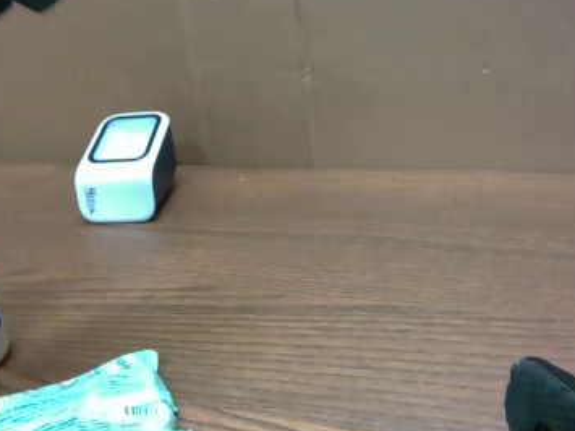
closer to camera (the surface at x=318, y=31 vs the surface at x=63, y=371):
The surface at x=63, y=371.
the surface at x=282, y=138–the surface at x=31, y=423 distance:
44cm.
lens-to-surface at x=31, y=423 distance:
29cm.
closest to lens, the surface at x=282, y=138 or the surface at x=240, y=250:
The surface at x=240, y=250.
